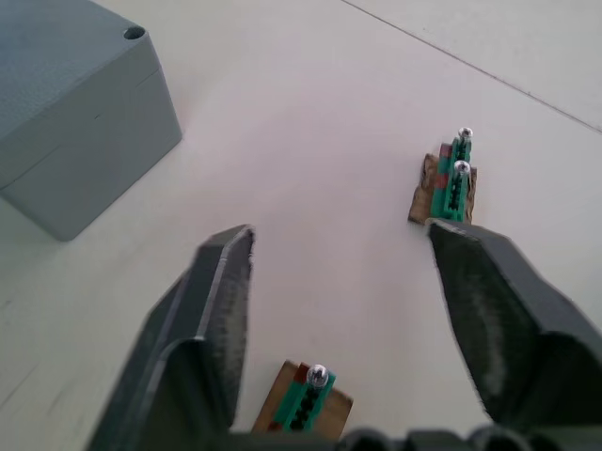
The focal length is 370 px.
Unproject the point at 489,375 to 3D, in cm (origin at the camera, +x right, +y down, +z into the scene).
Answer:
(3.7, 2.9, 7.1)

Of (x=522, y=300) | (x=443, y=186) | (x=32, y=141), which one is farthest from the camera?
(x=443, y=186)

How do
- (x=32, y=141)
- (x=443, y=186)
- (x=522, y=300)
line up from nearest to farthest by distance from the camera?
(x=522, y=300) → (x=32, y=141) → (x=443, y=186)

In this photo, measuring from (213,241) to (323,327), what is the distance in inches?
2.87

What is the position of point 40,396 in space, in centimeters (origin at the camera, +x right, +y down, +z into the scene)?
(-9.3, 6.2, 13.0)

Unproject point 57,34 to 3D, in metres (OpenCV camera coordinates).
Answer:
(-0.093, -0.072, 0.138)

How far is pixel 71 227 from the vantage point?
6.18 inches

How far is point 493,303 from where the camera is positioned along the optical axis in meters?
0.070

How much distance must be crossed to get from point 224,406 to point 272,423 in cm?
6.2

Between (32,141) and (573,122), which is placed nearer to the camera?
(32,141)

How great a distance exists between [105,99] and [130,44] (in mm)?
23

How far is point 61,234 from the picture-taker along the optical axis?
15.4 cm

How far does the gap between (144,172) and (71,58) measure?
0.060 m

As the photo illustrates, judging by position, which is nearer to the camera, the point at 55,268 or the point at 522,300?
the point at 522,300

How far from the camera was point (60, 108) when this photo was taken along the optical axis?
12.6 cm

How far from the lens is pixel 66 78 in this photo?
127mm

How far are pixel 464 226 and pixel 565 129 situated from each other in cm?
17.0

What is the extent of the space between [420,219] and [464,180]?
0.025 m

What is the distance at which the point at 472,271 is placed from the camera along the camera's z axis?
3.06 inches

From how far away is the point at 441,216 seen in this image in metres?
0.160

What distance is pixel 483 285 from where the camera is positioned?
73 millimetres

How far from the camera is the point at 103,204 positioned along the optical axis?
0.166 metres
